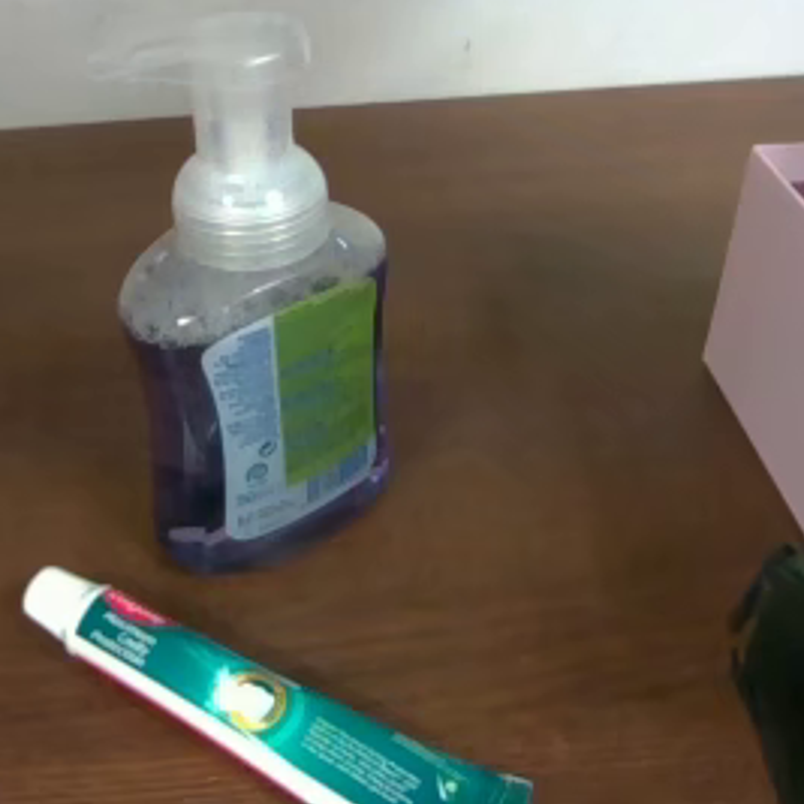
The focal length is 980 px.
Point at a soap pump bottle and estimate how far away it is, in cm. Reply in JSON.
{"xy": [257, 284], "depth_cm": 25.5}
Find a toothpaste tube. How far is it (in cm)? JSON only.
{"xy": [311, 745], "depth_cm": 24.1}
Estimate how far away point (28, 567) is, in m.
0.314
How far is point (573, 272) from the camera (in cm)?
44.3
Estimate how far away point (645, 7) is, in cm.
59.7
